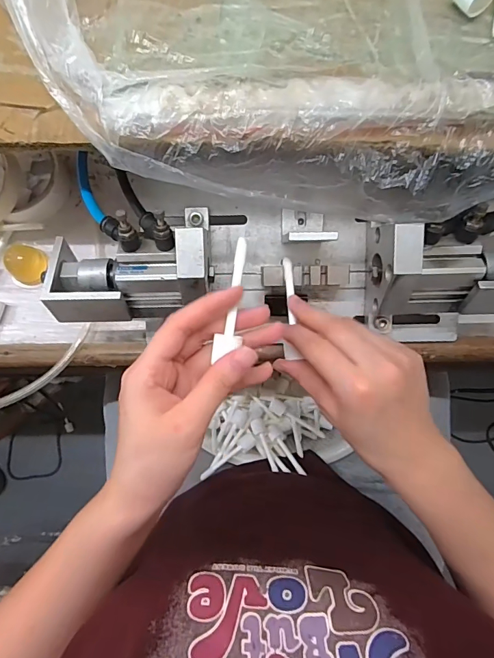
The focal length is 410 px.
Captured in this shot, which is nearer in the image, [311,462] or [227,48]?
[227,48]

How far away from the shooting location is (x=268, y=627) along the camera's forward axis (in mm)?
216

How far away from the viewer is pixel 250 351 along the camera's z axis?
0.24 meters

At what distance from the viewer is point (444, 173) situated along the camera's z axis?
250 millimetres

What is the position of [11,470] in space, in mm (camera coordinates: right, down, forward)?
(-616, 368, 1051)

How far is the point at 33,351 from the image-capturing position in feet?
1.23

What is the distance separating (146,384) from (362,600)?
0.554 ft

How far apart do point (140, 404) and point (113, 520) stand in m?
0.07

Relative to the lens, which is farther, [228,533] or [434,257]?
[228,533]

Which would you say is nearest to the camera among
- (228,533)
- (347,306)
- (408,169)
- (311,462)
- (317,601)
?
(317,601)

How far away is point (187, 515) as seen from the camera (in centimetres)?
44.0

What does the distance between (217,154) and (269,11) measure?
11.5 cm

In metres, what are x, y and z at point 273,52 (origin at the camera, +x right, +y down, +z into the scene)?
(0.017, -0.183, 0.263)

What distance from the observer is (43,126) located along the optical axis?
0.26m

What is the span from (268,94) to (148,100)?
0.07m

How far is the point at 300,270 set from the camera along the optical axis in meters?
0.33

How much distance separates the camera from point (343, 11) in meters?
0.27

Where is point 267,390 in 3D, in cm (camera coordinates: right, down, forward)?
(2.9, 8.6, 57.4)

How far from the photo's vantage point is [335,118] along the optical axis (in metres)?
0.24

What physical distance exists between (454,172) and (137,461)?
25.5cm

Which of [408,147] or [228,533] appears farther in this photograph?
[228,533]

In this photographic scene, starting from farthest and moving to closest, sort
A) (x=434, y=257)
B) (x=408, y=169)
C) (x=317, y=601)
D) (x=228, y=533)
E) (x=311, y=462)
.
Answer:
(x=311, y=462) > (x=228, y=533) > (x=434, y=257) > (x=408, y=169) > (x=317, y=601)

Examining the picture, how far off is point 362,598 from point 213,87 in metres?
0.31
